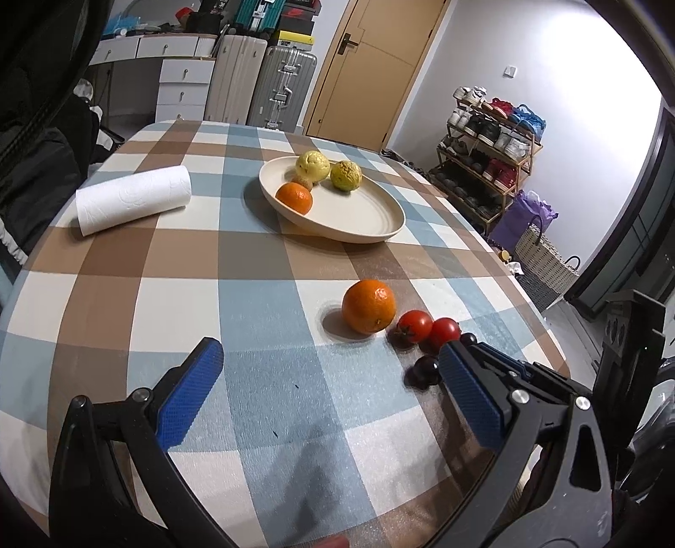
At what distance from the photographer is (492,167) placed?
1.575m

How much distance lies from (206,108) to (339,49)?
1.649 meters

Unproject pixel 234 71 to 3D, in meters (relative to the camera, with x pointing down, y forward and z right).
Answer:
(-1.508, 1.500, -0.746)

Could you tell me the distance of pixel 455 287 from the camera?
35.5 cm

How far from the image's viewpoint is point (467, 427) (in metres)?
0.187

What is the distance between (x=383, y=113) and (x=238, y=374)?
11.358 feet

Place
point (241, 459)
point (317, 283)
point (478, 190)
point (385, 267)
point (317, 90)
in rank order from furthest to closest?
point (317, 90) > point (478, 190) > point (385, 267) > point (317, 283) > point (241, 459)

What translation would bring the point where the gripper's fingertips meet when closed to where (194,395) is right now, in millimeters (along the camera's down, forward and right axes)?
(12, -55, -49)

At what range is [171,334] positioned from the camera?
171 millimetres

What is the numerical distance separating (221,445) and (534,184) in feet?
7.520

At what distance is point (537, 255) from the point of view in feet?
3.306

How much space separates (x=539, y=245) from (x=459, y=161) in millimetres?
1142

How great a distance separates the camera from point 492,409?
0.192ft

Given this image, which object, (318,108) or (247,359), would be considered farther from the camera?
(318,108)

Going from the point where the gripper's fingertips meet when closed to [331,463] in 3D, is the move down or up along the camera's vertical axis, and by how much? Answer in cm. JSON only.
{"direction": "down", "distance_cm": 10.3}

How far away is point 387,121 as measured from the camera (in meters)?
2.970

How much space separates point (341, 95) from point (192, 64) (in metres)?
1.775

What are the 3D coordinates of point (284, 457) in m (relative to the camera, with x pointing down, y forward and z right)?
(0.128, 0.135, -0.030)

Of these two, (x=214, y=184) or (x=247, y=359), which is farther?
(x=214, y=184)

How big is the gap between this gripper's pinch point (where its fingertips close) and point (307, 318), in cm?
10.4

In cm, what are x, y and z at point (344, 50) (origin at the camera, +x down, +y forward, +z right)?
(-239.6, 215.6, 15.5)

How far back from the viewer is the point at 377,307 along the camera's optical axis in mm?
213

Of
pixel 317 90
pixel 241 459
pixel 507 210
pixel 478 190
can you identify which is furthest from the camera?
pixel 317 90

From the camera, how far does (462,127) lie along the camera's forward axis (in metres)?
1.691

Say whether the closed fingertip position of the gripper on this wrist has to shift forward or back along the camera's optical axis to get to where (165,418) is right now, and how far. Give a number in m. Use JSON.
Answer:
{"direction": "back", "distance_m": 0.076}

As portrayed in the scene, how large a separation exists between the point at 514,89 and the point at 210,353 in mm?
2863
